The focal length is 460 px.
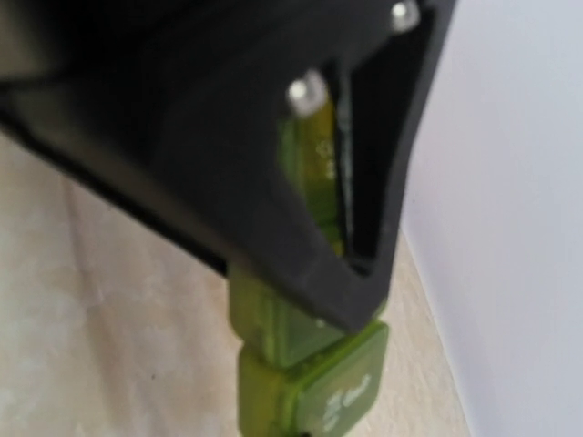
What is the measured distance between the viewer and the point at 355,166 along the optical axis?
0.082 m

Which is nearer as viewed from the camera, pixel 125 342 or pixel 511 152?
pixel 125 342

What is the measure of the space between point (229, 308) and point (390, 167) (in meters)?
0.044

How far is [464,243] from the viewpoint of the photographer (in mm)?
540

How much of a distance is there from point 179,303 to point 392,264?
0.182 m

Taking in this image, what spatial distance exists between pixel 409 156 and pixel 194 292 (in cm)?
20.6

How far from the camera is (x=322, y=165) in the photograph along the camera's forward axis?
83 mm

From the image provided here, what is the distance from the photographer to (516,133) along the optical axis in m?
0.493

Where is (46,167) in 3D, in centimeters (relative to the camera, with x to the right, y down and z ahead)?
(-11.9, -2.6, 21.4)

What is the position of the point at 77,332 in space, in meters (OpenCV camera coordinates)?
(-0.096, 0.052, 0.199)

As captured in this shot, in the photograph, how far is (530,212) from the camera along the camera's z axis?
1.619 ft

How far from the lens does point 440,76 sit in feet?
1.749

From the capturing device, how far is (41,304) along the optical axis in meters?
0.190

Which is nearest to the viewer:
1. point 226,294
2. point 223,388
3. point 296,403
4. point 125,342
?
point 296,403

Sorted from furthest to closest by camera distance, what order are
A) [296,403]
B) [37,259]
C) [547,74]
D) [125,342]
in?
1. [547,74]
2. [125,342]
3. [37,259]
4. [296,403]

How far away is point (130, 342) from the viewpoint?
0.720ft

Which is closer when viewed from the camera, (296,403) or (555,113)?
(296,403)

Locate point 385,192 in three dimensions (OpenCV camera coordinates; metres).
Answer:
(0.017, -0.005, 0.080)

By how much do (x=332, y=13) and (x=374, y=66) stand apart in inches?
1.36

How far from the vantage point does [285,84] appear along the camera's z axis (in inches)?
1.50

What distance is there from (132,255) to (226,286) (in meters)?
0.068

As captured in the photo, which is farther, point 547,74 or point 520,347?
point 520,347

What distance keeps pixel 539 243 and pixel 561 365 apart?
14.9 centimetres
